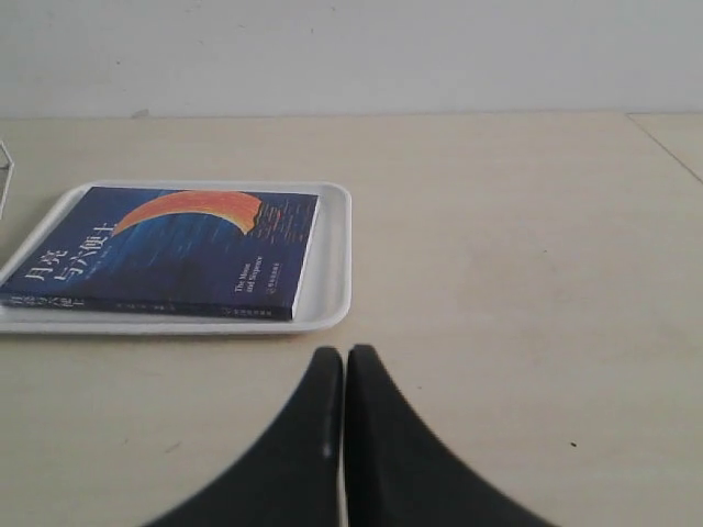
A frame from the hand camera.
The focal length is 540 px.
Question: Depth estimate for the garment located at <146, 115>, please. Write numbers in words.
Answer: Not found.

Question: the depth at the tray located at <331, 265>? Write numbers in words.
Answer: Four hundred twenty-six millimetres.

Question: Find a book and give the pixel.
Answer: <177, 247>

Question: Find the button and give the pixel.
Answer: No button in view.

